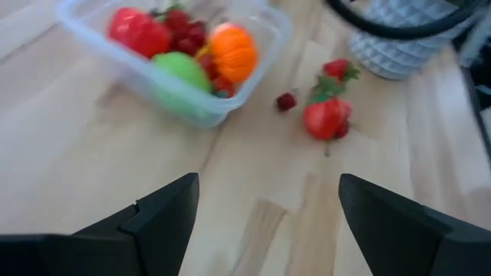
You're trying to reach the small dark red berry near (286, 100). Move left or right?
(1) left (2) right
2
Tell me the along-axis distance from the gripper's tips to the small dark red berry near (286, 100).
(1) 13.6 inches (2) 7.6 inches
2
